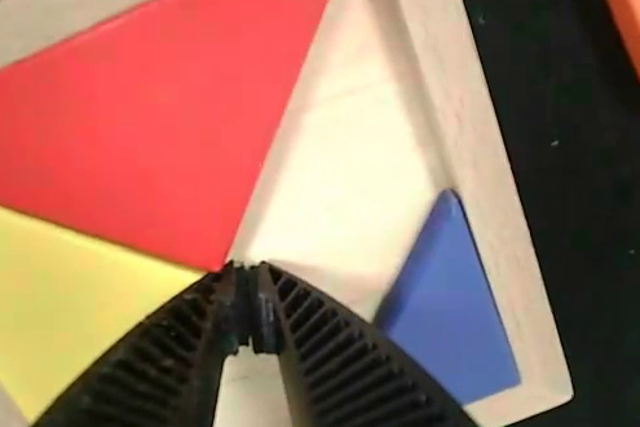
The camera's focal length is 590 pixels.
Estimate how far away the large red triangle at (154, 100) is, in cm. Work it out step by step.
Real span ≈ 4.9 cm
Endpoints: (116, 18), (226, 252)
Span in pixels = √((226 − 116)² + (252 − 18)²) = 259 px
Distance = focal length × real span ÷ span in pixels = 590 × 4.9 ÷ 259 = 11.2 cm
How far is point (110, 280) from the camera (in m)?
0.121
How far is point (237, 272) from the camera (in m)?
0.124
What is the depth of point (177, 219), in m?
0.118
